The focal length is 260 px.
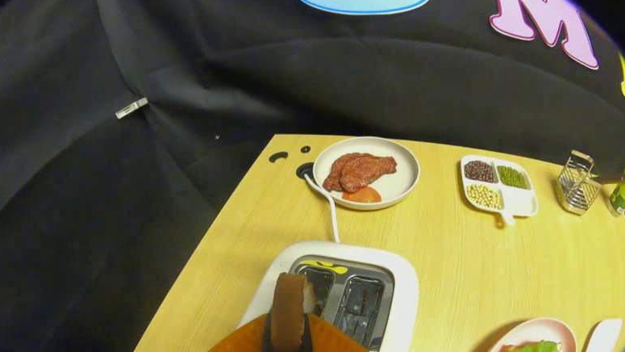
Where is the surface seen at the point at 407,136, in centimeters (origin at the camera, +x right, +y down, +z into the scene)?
(23.5, -11.9, 62.3)

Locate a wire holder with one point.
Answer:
(577, 183)

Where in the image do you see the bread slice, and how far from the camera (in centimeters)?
[289, 308], 11.6 centimeters

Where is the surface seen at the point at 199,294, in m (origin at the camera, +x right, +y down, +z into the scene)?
(-0.176, 0.206, 0.345)

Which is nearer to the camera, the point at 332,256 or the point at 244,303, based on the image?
the point at 332,256

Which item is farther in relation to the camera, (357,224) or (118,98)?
(118,98)

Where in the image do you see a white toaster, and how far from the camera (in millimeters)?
(406, 293), 159 millimeters

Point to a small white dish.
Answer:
(601,347)

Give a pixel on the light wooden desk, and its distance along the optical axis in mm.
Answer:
[463,268], 321 mm

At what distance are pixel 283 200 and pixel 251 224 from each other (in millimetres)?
80

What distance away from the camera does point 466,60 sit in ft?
1.432

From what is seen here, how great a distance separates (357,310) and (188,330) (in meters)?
0.293

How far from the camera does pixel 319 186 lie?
0.484 meters

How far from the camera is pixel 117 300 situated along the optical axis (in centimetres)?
53.5

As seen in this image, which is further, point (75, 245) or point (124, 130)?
point (124, 130)

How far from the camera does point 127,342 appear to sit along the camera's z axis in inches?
20.09

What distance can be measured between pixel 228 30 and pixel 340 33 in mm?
263

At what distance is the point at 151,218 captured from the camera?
2.261ft

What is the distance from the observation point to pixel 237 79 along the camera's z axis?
25.01 inches

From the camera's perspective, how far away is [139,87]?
62.5 cm

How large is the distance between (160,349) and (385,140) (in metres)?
0.618

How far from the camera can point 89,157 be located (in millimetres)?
519
